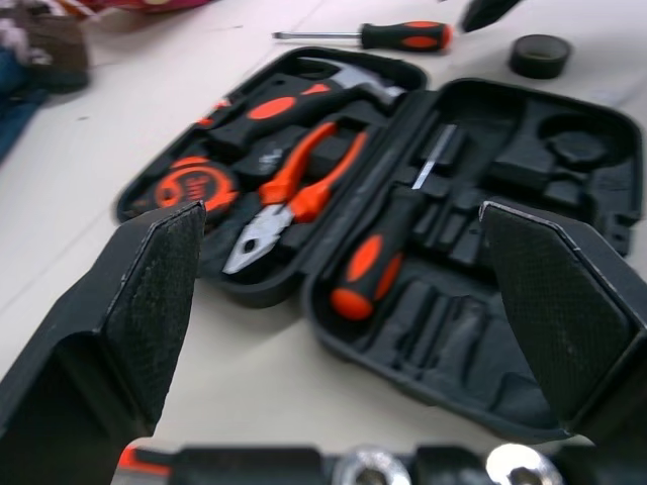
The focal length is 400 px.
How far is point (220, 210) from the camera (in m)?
0.251
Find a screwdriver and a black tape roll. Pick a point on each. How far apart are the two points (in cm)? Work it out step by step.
Screwdriver: at (411, 35), depth ≈ 38.5 cm
Black tape roll: at (538, 56), depth ≈ 35.2 cm
Difference in the image plane ≈ 11.1 cm
Depth difference = 38.5 - 35.2 = 3.3 cm
Total distance = sqrt(difference in the image plane^2 + depth difference^2) = sqrt(11.1^2 + 3.3^2) = 11.6 cm
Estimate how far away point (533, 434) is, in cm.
15.7
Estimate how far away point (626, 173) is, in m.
0.256
